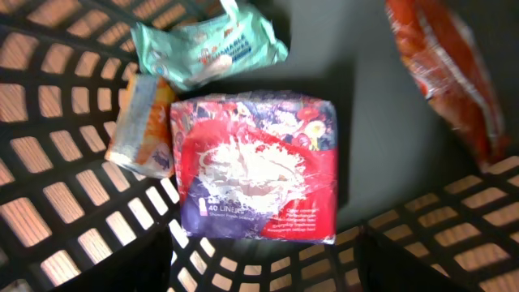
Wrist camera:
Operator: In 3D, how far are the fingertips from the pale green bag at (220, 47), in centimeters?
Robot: 15.4 centimeters.
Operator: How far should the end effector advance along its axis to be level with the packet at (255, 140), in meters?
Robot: 0.107 meters.
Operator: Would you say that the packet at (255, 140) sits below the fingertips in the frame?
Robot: No.
